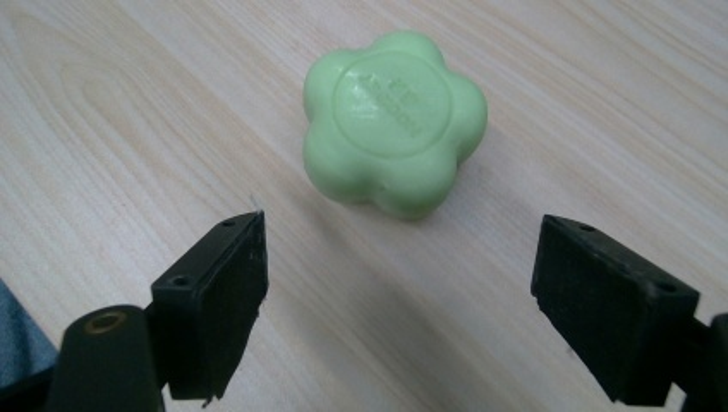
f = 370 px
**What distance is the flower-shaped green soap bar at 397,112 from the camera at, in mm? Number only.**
120

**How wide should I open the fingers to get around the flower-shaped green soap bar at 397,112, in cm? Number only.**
6.1

